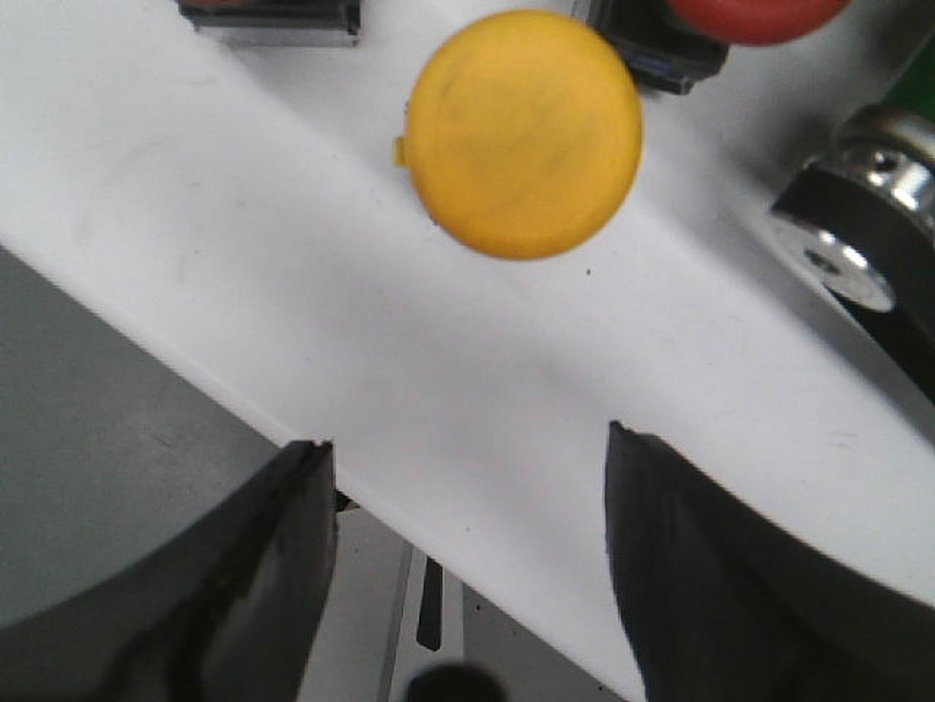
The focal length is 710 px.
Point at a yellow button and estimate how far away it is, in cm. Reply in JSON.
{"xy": [520, 146], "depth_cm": 11.4}
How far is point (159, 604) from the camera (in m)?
0.069
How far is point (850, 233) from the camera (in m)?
0.123
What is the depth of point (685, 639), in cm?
8.8
